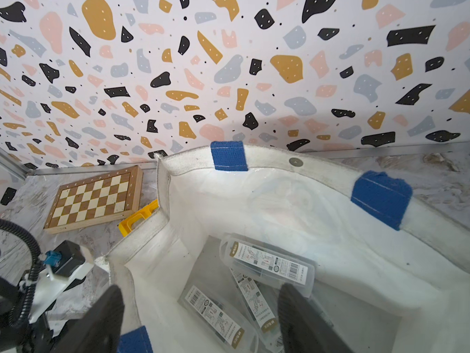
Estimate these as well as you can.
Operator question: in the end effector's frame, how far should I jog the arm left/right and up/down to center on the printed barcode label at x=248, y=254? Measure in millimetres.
70 mm right, 183 mm down
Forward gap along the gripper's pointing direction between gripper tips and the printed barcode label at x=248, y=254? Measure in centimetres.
~19.6 cm
